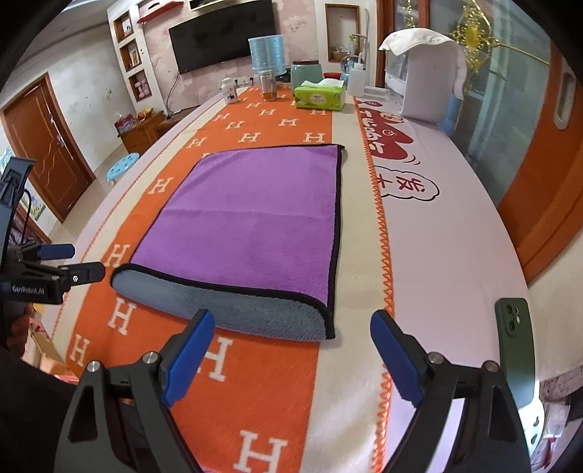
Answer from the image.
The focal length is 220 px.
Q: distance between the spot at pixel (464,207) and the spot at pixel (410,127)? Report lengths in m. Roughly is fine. 0.32m.
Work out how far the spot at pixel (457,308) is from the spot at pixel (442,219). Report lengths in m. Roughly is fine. 0.14m.
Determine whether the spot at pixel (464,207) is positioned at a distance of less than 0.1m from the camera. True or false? False.
